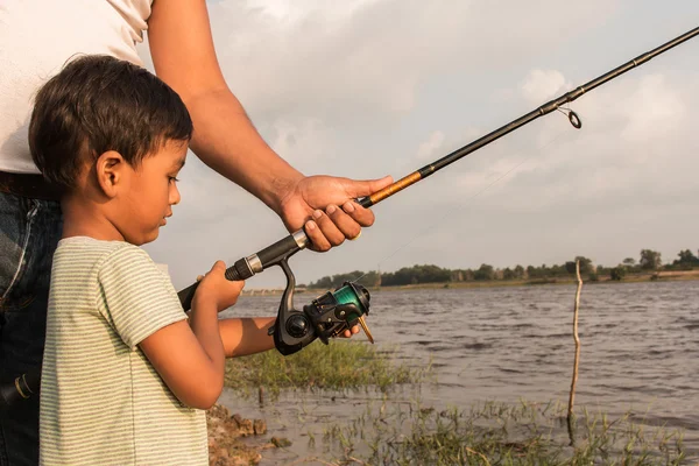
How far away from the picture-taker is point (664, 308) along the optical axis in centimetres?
2819

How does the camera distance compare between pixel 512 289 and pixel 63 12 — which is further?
pixel 512 289

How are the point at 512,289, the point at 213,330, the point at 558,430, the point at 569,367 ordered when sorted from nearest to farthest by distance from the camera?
the point at 213,330 < the point at 558,430 < the point at 569,367 < the point at 512,289

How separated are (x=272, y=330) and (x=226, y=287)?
0.87ft

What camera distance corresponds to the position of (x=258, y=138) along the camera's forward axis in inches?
98.1

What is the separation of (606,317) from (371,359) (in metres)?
14.7

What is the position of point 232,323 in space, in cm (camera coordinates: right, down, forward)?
(-39, 30, 229)

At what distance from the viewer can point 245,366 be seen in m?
12.3

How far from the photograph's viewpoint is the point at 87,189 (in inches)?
71.7

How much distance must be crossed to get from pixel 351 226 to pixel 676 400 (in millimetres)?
9550

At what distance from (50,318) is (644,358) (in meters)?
14.8

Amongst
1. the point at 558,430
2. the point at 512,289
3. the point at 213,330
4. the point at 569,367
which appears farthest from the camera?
the point at 512,289

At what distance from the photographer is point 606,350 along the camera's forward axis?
15.8 metres

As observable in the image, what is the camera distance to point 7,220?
1.85 m

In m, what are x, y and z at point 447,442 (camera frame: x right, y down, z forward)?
(0.89, 1.90, 6.28)

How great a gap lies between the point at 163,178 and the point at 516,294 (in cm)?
4887

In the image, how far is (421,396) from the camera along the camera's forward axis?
377 inches

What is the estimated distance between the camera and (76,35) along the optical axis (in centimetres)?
197

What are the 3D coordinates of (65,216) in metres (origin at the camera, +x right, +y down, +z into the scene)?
(-0.77, -0.05, 1.88)

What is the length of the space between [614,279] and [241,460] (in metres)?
58.0

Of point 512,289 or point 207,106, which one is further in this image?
point 512,289

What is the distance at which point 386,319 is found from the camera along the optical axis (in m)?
28.4

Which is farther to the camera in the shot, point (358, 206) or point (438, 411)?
point (438, 411)
